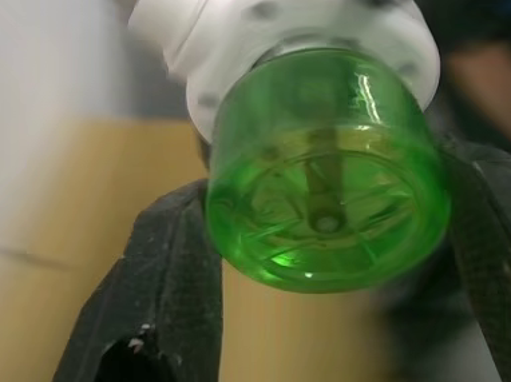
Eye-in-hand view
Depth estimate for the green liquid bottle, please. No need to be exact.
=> 9 cm
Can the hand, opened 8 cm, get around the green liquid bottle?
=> Yes
